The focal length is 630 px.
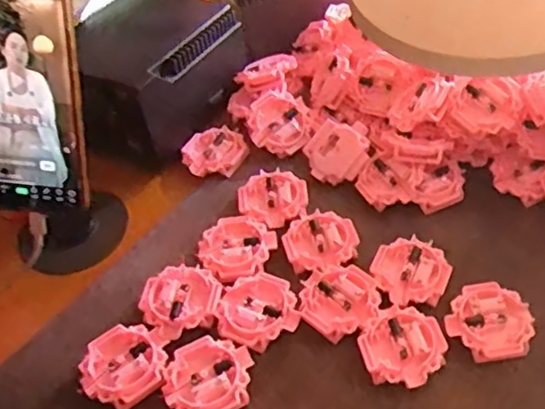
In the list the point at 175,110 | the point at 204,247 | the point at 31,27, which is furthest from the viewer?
the point at 175,110

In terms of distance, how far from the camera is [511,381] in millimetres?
376

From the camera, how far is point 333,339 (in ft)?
1.329

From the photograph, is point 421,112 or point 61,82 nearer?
point 61,82

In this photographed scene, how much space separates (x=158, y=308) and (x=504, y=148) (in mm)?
288

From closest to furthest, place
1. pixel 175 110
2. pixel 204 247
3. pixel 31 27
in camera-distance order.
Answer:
pixel 31 27 → pixel 204 247 → pixel 175 110

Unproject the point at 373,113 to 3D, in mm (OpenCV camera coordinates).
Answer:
(86, -77, 526)

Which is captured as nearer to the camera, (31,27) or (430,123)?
(31,27)

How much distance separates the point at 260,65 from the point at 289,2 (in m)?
0.068

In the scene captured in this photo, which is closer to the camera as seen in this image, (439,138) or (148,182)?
(439,138)

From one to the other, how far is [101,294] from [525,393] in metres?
0.294

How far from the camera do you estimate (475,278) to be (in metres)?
0.416

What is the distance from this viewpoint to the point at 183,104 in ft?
1.722

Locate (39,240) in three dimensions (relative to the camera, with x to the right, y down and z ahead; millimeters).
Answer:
(-160, 25, 455)

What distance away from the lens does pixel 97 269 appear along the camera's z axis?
482 millimetres

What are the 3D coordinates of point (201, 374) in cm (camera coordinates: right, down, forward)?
(-4.3, 10.5, 39.5)

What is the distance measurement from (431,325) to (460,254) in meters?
0.063

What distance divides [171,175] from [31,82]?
151 millimetres

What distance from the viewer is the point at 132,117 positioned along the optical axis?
543mm

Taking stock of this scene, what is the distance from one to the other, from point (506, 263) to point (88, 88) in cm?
32.4

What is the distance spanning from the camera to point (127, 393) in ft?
1.290

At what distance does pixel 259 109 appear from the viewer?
52.3 centimetres

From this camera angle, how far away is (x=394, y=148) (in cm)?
47.2
